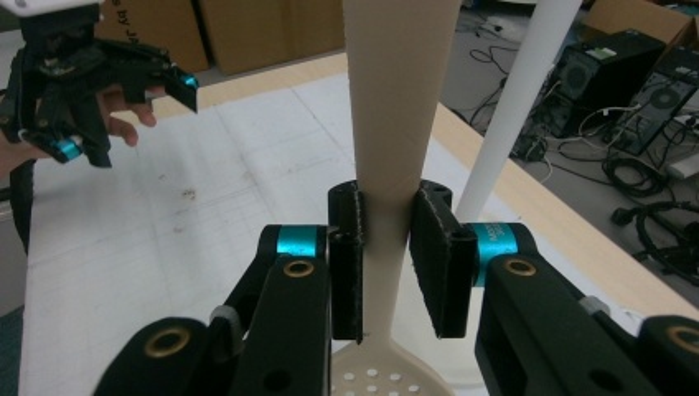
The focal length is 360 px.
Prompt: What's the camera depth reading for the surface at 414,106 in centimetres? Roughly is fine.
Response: I'd estimate 7 cm.

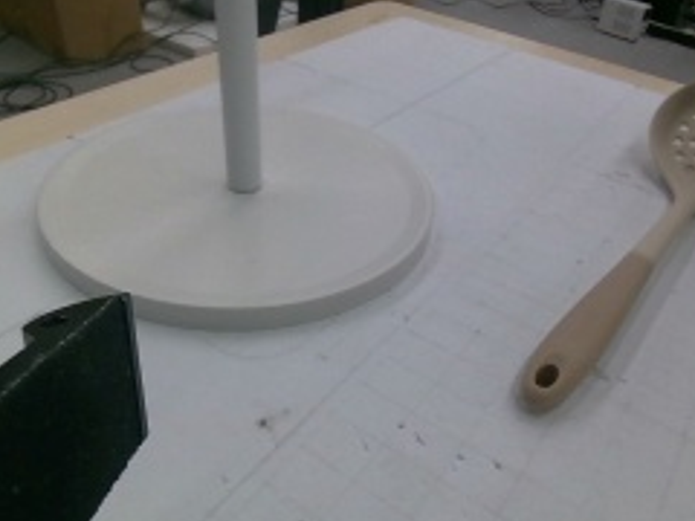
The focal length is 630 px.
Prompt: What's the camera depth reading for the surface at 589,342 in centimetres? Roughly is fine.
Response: I'd estimate 27 cm.

